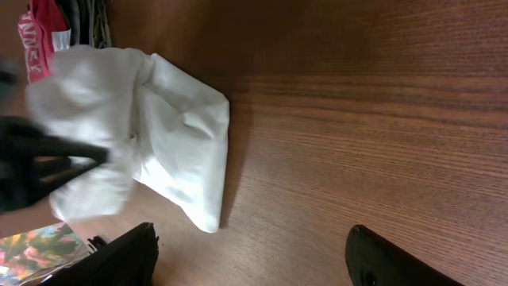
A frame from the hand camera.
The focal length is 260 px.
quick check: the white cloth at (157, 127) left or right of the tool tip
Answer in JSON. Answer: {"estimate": "left"}
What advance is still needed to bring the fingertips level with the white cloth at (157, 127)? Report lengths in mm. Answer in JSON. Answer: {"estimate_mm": 202}
